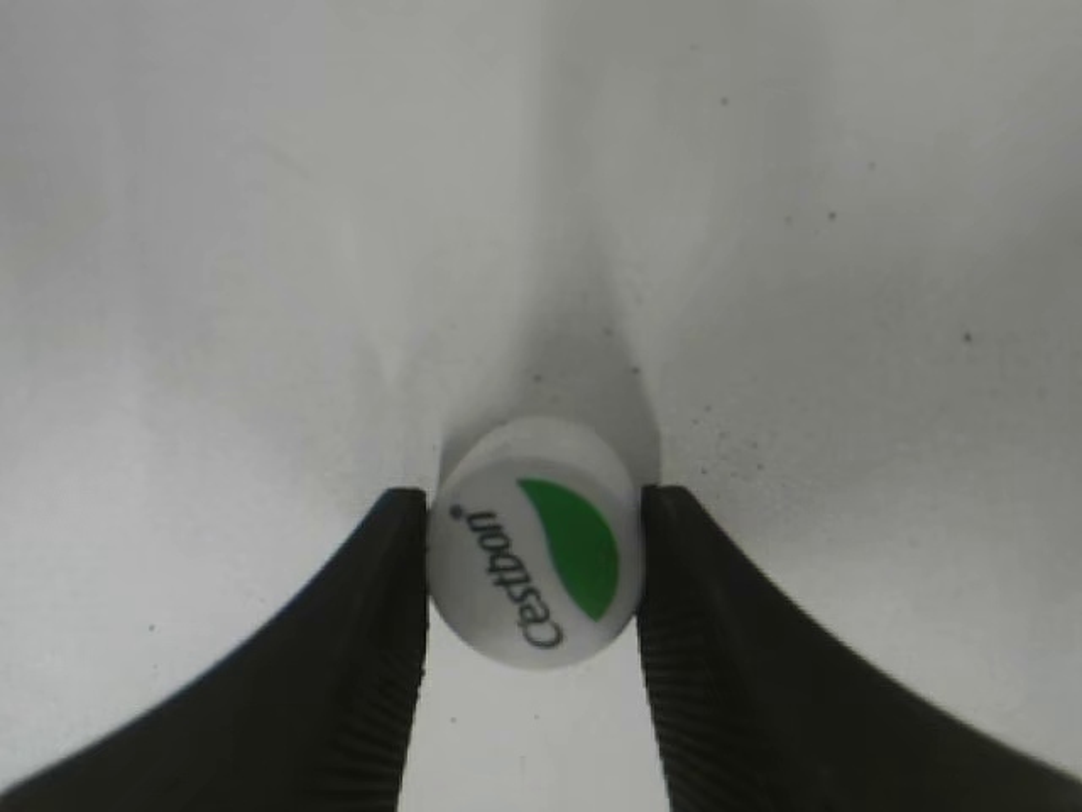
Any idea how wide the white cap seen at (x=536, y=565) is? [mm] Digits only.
28
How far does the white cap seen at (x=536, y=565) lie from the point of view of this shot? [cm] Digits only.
10.9
